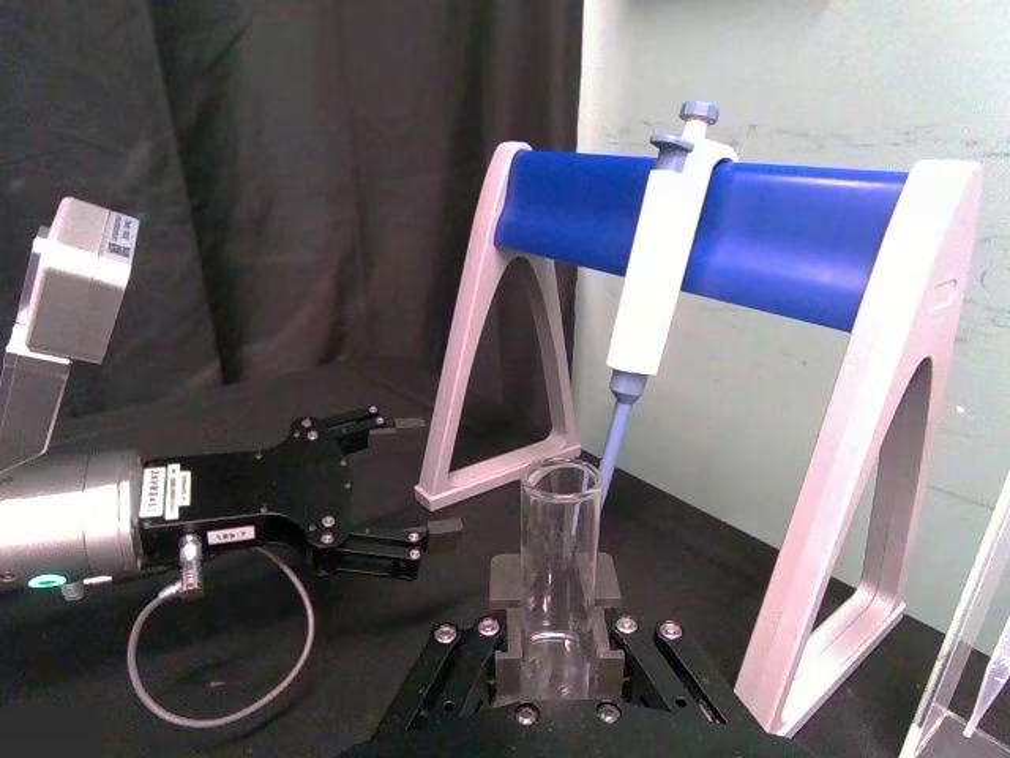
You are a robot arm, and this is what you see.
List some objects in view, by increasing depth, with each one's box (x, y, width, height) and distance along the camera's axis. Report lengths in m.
1. white pipette: [600, 101, 137, 401]; 0.303 m
2. clear plastic box: [901, 475, 109, 283]; 0.306 m

